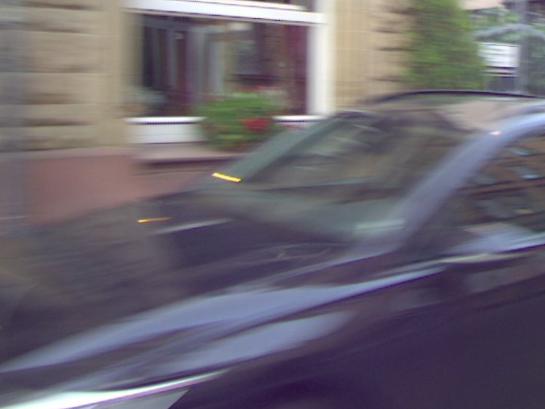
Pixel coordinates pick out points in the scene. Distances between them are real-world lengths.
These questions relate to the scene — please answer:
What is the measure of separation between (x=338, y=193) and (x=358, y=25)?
2.98m

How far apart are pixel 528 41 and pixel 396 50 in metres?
3.05

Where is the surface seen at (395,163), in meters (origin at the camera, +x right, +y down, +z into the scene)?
(0.69, -0.21, 4.35)

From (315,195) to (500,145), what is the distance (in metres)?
1.44

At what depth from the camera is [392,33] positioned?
275 inches

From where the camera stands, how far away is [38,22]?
18.1 ft

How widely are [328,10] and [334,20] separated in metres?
0.16

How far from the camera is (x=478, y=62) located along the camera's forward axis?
7068 mm

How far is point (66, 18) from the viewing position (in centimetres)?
561

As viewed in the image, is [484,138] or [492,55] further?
[492,55]

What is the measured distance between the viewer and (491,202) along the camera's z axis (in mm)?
4761

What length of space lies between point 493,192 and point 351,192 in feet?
3.23

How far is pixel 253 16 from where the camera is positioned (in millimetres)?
6702

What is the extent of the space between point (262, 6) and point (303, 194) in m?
3.14

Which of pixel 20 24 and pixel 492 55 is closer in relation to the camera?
pixel 20 24

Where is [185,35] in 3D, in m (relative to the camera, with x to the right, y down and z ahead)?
(-1.02, -1.95, 9.64)

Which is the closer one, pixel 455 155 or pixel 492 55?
pixel 455 155

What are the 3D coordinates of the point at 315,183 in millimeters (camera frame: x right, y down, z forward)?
(225, -99, 4018)

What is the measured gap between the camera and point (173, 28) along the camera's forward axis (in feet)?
34.1

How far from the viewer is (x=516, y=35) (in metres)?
9.71

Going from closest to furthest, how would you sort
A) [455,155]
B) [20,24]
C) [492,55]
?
1. [455,155]
2. [20,24]
3. [492,55]

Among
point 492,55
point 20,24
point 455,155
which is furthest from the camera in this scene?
point 492,55

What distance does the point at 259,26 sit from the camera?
8.21 meters
